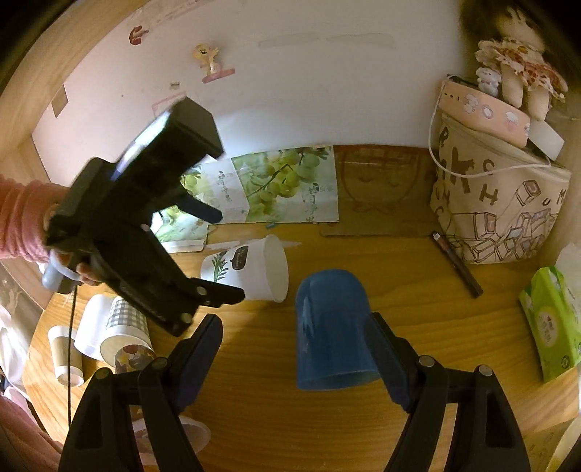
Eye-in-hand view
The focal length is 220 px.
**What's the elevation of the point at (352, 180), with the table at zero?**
Its height is 3.9 centimetres.

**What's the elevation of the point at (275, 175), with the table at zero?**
Its height is 5.8 centimetres.

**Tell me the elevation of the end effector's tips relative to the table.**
The tips are 9.5 centimetres up.

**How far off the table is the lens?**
It's 21.4 centimetres up.

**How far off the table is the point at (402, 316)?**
Its height is 0.0 centimetres.

